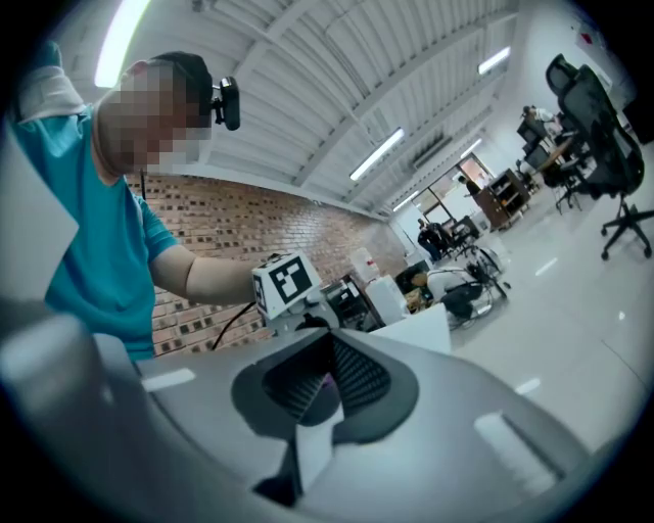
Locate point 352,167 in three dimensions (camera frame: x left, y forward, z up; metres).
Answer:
(-0.495, 2.905, 1.790)

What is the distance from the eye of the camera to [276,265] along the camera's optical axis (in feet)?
0.62

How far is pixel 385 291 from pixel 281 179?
7.425 feet

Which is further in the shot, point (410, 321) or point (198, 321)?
point (198, 321)

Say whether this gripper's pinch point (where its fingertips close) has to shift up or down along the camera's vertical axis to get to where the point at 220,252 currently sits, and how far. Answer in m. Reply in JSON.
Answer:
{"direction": "up", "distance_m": 0.064}

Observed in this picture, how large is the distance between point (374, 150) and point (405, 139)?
1.40 meters

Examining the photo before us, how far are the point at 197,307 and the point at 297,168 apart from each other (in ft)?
7.68

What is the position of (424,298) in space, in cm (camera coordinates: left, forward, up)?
(-131.3, 185.9, -60.4)

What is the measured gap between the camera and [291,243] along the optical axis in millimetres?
1527

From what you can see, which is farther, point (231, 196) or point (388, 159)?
point (388, 159)

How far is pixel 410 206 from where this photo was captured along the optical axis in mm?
5323

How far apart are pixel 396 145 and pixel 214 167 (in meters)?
3.44

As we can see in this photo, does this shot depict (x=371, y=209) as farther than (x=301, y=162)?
Yes

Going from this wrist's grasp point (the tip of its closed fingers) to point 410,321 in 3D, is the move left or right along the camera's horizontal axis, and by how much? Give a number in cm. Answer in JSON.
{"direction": "right", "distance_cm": 32.5}

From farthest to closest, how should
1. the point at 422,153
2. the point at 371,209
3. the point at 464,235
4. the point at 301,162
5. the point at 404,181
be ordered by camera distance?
the point at 371,209, the point at 404,181, the point at 422,153, the point at 464,235, the point at 301,162

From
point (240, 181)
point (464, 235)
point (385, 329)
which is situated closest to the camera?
point (385, 329)

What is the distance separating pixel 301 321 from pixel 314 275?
0.242 ft

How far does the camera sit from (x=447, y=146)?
9.903ft

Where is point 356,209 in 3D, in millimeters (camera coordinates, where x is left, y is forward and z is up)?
(-726, 3853, 1143)

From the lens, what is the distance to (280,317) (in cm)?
20.9

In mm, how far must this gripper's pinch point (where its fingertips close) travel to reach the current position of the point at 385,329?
607

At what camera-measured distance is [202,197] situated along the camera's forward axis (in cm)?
104.9

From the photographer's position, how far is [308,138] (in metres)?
1.87

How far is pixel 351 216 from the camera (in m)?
3.34

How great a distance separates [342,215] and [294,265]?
294.8 cm

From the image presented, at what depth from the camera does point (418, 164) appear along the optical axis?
347.4 centimetres

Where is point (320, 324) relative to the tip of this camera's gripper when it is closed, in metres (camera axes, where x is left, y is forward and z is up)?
(0.005, 0.132, -0.061)
